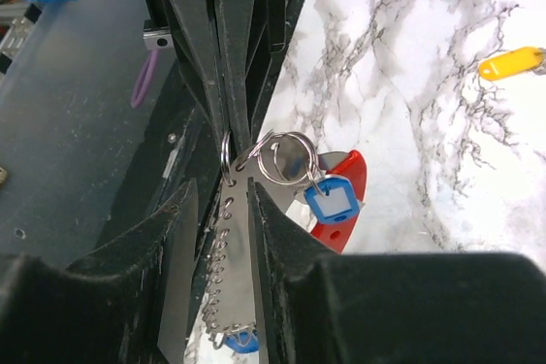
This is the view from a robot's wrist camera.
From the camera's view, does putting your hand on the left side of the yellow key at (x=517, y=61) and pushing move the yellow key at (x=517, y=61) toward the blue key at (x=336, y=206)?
no

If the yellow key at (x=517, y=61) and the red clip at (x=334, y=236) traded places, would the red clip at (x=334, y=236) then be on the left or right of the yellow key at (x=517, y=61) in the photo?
right

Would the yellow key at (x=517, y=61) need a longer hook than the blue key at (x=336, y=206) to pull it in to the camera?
yes

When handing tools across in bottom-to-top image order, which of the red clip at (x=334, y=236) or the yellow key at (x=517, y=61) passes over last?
the yellow key

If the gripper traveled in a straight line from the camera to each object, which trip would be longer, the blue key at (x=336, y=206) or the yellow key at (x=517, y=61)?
the yellow key

